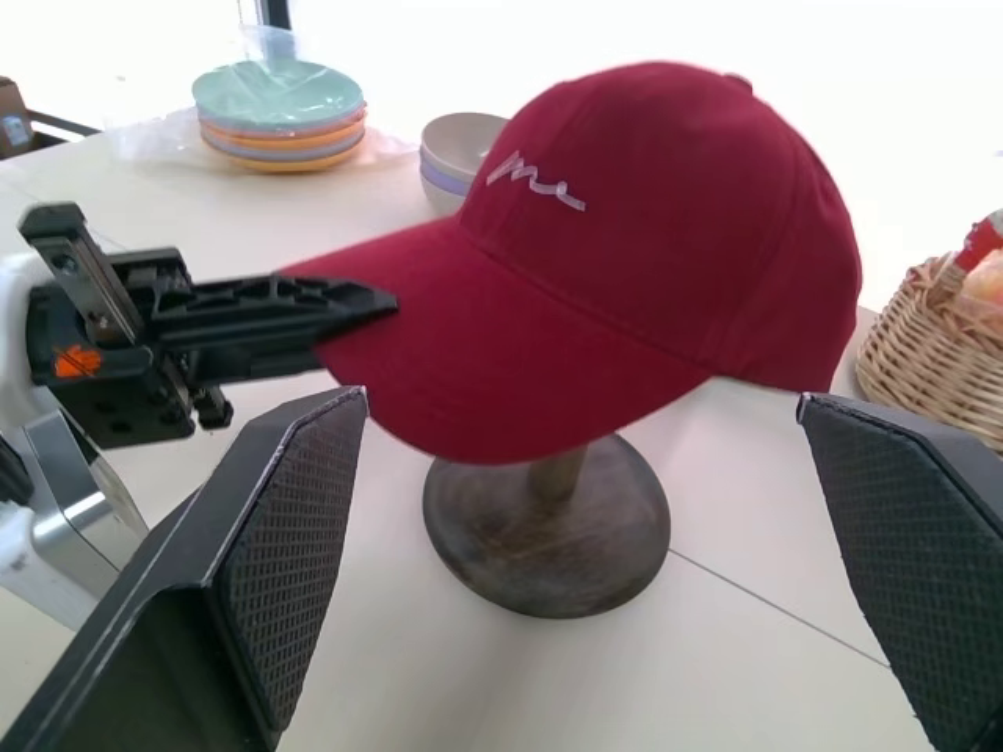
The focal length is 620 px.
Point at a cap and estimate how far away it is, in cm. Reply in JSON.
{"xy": [649, 242], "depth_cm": 21.6}
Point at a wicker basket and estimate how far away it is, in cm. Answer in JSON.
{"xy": [931, 353], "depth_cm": 42.2}
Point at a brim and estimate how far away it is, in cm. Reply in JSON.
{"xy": [489, 372], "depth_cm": 21.0}
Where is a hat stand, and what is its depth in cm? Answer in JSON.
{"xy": [558, 536], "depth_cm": 34.6}
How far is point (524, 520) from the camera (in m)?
0.35
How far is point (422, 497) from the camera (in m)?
0.36
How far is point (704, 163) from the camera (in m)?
0.21
